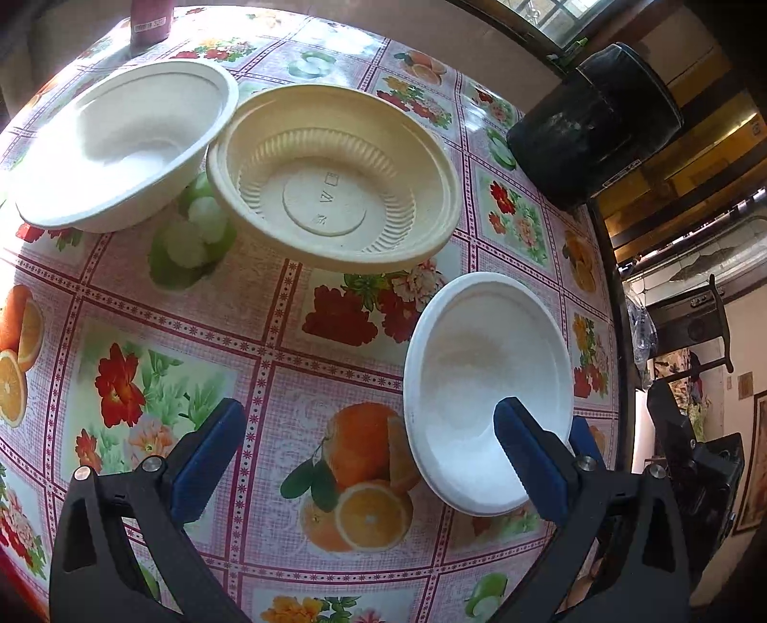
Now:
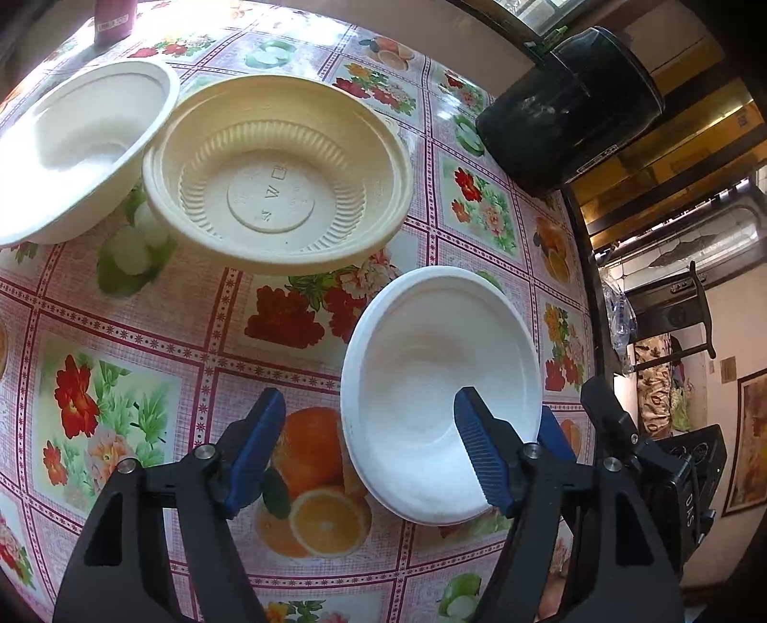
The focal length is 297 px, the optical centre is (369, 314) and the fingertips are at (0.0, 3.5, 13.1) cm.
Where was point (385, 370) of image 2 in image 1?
[434, 370]
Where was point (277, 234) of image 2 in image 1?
[332, 237]
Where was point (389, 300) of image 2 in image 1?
[444, 301]
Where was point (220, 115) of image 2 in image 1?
[276, 120]
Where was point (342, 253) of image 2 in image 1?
[397, 256]
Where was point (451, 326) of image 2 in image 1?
[494, 331]
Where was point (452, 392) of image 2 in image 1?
[492, 396]
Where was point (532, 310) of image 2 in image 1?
[562, 319]
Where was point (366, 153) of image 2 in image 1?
[415, 164]
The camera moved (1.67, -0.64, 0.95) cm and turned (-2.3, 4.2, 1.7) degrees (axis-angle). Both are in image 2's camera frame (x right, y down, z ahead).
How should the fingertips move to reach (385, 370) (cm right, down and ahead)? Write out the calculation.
Same point in image 1: (434, 370)
Lens distortion: small
With the camera's turn undone = (434, 370) rotated by (2.3, -4.2, -1.7) degrees = (413, 355)
Disparity in x = 413 - 385 = 28 px
Pixels from centre = 413 - 369 = 44 px
Depth = (focal length × move right - pixels from centre × move ahead) / disparity = (297 × 1.67 - 44 × 0.95) / 28 = (495.99 - 41.8) / 28 = 454.19 / 28 = 16.2 cm
Right of the camera = (x - centre x) × depth / focal length = (385 - 369) × 16.2 / 297 = 0.9 cm
Down from the camera = (y - centre y) × depth / focal length = (370 - 314) × 16.2 / 297 = 3.1 cm
From the fingertips = (right, down, depth) - fingertips = (0.9, 3.1, 16.2) - (0.0, 3.5, 13.1) = (0.9, -0.4, 3.1) cm
Between the fingers? no
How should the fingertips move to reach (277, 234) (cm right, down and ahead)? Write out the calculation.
Same point in image 1: (332, 237)
Lens distortion: too large to triangulate
Depth ≈ 15.8 cm
Right of the camera ≈ -5.2 cm
Down from the camera ≈ -4.5 cm
From the fingertips = (right, down, depth) - fingertips = (-5.2, -4.5, 15.8) - (0.0, 3.5, 13.1) = (-5.2, -8.0, 2.7) cm
Between the fingers? no
